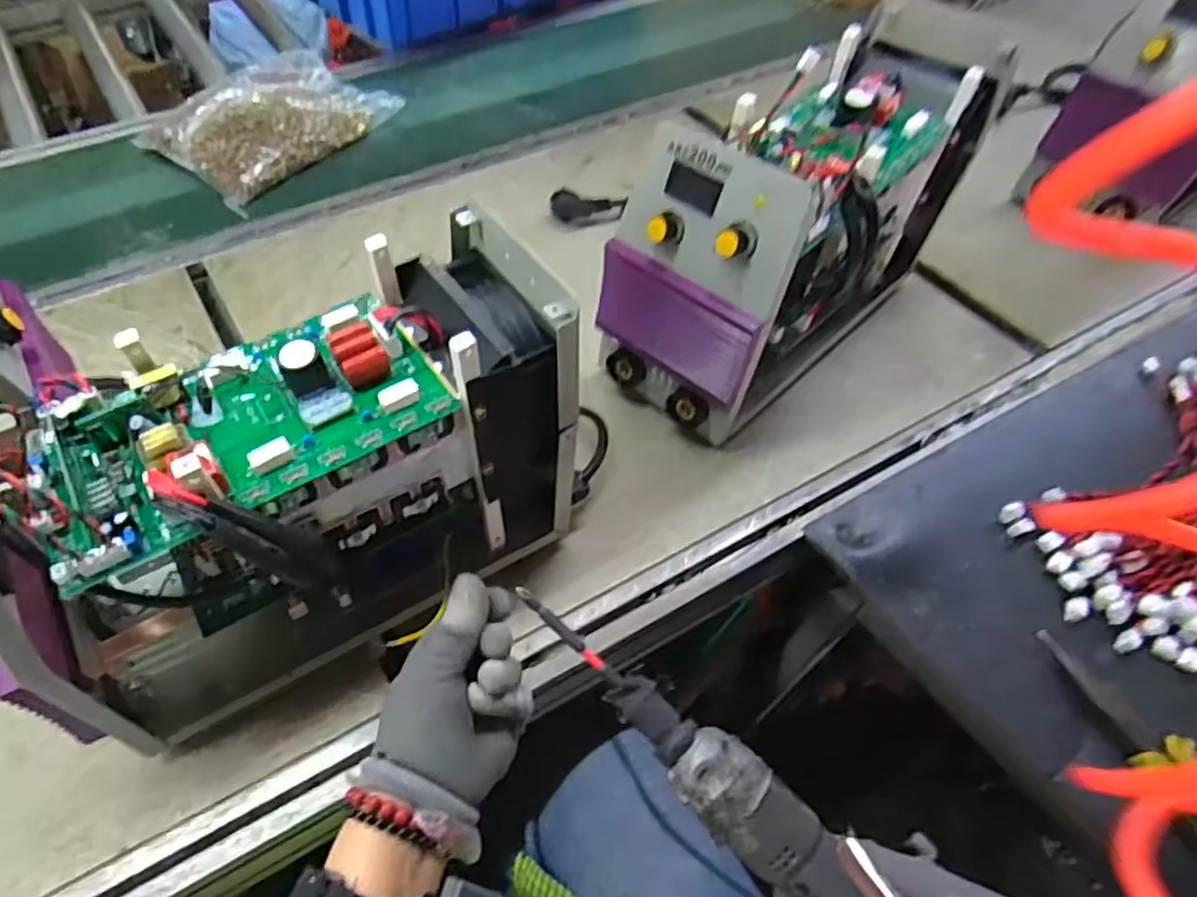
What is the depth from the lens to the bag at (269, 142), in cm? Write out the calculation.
Edges: (135, 141), (403, 99)
Actual size across the line of sight ≈ 36.6 cm
Size in the image = √((403 − 135)² + (141 − 99)²) = 271 px
Focal length ≈ 670 px
Distance = focal length × actual size ÷ size in the image = 670 × 36.6 ÷ 271 = 90.5 cm
